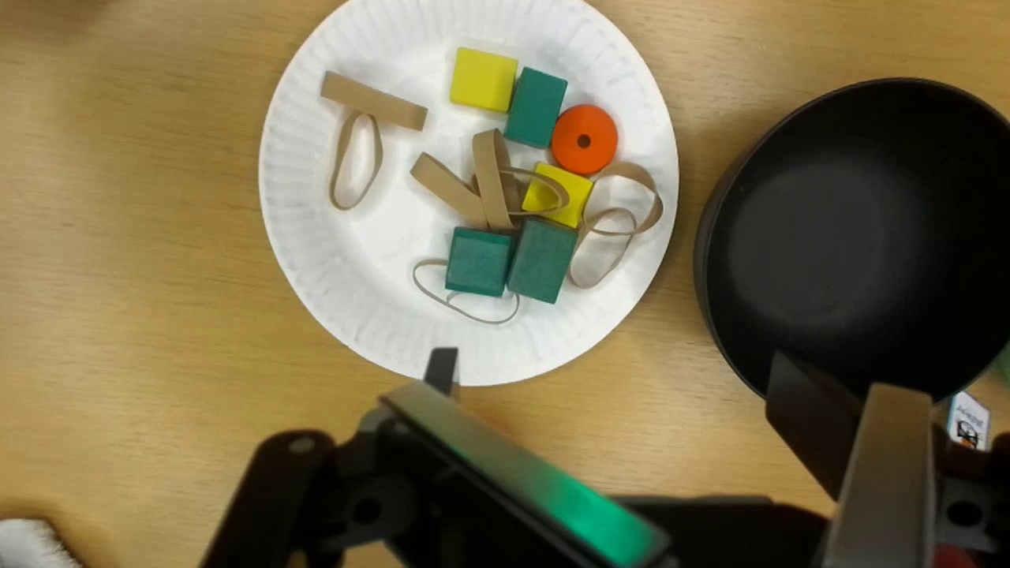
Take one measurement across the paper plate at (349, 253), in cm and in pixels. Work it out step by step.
Real span ≈ 22.9 cm
Edge pixels: (260, 192), (677, 192)
Apparent span = 677 - 260 = 417 px
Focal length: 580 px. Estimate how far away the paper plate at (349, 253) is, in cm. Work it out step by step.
Depth = focal length * real span / apparent span = 580 * 22.9 / 417 = 31.9 cm
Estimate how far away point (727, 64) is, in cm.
32.1
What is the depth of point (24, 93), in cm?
31.7
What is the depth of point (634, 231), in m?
0.32
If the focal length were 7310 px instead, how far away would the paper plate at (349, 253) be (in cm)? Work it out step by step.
Depth = focal length * real span / apparent span = 7310 * 22.9 / 417 = 401.4 cm
